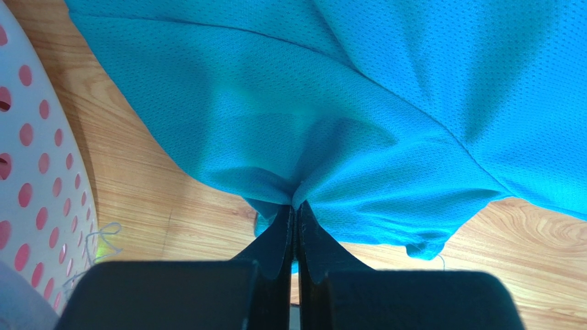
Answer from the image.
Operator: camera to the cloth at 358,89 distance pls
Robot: The image puts the cloth at 358,89 at a depth of 0.105 meters.
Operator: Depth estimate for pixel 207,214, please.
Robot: Pixel 207,214 is at a depth of 0.159 meters.
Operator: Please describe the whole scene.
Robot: A gripper is holding a bunched part of a bright blue fabric over a wooden surface. A white plastic item with rows of round holes or spots stands at the left, with some loose threads near it.
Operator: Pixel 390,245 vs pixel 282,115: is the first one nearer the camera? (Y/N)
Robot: N
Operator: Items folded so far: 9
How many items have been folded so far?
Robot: 9 items
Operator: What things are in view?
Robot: A blue fabric item, a white plastic item with round spots or holes, some loose threads, a wooden surface and a black gripper.
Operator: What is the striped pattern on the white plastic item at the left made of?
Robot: It isn't striped; it has round spots or holes.
